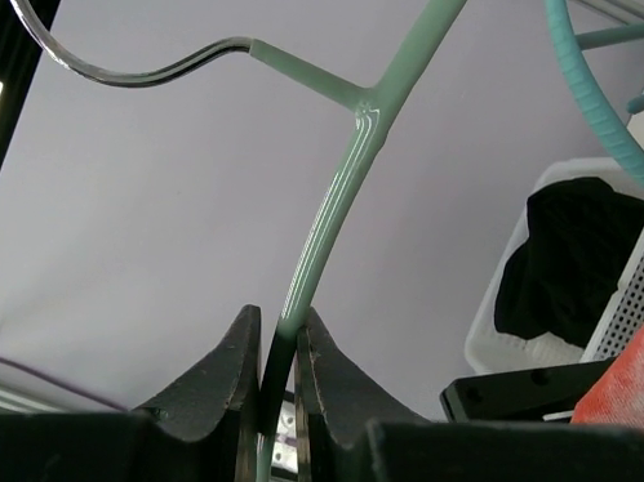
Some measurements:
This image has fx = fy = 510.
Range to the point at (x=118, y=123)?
Somewhere near 81.7 centimeters.
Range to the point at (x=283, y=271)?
Somewhere near 88.9 centimeters.
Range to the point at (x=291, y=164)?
Somewhere near 86.2 centimeters.
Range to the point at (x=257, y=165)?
Somewhere near 85.5 centimeters.
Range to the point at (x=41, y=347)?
Somewhere near 85.6 centimeters.
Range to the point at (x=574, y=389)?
Somewhere near 23.7 centimeters.
